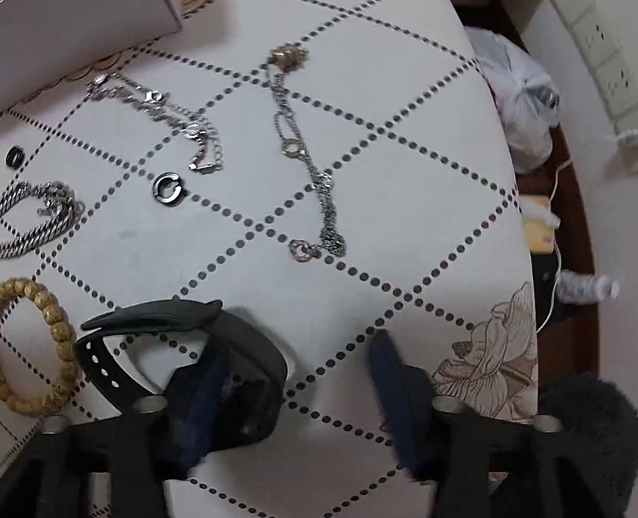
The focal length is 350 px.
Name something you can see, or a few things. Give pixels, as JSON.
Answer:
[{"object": "black looped wristband", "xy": [189, 334]}]

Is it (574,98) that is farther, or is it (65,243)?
(574,98)

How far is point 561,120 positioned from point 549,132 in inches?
1.40

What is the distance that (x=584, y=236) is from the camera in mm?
499

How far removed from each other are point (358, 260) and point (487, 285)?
0.06 metres

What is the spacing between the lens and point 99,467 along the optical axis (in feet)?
0.20

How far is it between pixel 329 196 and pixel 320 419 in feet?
0.28

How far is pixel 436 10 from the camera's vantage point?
13.7cm

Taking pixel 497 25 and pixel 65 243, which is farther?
pixel 497 25

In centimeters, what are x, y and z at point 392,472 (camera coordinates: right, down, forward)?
(3.3, 9.1, 12.4)

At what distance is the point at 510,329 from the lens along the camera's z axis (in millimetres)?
127

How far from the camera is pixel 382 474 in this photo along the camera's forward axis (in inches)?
4.88

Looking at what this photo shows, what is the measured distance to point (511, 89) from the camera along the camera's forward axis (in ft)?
1.32

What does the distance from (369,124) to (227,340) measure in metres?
0.10

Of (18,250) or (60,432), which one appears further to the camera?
(18,250)

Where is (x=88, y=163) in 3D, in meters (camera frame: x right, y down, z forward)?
(-0.106, -0.044, 0.129)

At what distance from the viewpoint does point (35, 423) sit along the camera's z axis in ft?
0.40

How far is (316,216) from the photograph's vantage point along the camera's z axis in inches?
5.10
